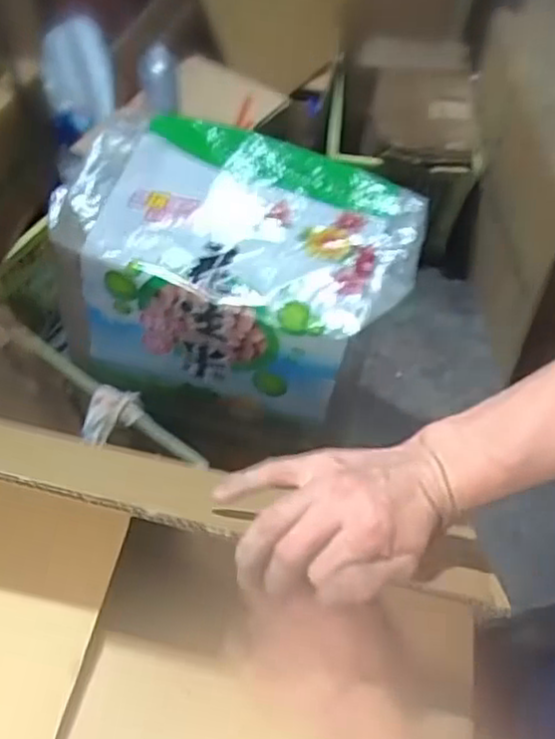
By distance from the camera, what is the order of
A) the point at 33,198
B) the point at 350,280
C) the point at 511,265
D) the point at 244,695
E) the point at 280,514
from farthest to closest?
the point at 511,265, the point at 33,198, the point at 350,280, the point at 244,695, the point at 280,514

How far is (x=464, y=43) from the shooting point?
164.9 cm

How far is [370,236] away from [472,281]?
0.754 metres

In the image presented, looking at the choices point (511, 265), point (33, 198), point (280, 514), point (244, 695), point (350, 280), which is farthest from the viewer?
point (511, 265)

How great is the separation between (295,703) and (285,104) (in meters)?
1.171

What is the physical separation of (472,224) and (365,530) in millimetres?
1325

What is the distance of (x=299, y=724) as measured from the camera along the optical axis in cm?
47.2

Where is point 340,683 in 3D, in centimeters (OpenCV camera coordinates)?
(3.9, 19.8, 47.0)

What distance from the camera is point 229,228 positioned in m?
1.049

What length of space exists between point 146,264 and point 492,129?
861 millimetres

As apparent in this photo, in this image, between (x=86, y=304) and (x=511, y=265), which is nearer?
(x=86, y=304)

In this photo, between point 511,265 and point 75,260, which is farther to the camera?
point 511,265

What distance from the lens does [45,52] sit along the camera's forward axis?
1449 millimetres

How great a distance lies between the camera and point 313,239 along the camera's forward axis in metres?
1.049

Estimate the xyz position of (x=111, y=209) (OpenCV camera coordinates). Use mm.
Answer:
(-246, -237, 1040)

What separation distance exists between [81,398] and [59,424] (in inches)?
2.78

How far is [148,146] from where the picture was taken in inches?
41.47

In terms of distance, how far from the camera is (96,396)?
3.953 ft

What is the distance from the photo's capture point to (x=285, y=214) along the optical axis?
1.067 metres

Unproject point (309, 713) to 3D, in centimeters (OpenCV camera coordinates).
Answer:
(2.0, 21.8, 47.2)

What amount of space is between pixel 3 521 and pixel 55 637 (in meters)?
0.100

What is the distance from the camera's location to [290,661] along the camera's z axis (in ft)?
1.618

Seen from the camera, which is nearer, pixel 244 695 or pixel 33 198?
pixel 244 695
